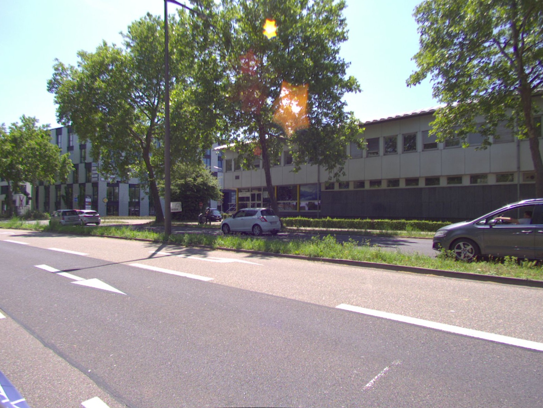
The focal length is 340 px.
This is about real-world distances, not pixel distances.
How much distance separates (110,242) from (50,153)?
4421cm

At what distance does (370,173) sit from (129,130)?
21110mm

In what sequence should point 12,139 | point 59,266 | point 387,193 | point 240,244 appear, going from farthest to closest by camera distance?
point 12,139, point 387,193, point 240,244, point 59,266

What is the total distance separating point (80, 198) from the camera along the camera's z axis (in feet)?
194

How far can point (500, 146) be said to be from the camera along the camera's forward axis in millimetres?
23106

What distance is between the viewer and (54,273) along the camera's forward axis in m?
7.91

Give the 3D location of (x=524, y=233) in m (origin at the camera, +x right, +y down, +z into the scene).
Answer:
(6.27, 0.71, 8.65)

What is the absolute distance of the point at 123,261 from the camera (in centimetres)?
940

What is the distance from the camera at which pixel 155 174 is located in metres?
35.7

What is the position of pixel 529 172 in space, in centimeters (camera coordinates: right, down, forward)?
(1669, -199, 2257)

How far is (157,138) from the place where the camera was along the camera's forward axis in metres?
31.6

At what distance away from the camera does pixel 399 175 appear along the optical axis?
27.3m

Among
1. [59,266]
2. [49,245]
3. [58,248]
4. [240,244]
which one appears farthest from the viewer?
[49,245]

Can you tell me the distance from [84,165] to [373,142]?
5685cm

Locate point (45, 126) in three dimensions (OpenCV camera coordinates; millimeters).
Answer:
(-40610, -13469, 59241)

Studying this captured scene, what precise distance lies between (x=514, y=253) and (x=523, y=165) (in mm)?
17190

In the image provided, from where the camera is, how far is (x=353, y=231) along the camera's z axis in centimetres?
2016

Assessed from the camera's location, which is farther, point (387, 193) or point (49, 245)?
point (387, 193)

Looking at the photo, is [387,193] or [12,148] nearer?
[387,193]

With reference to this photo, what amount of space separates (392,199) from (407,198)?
117 centimetres

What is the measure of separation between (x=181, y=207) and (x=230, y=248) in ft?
112

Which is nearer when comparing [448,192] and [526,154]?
[526,154]

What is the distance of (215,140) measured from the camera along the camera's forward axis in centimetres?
2550
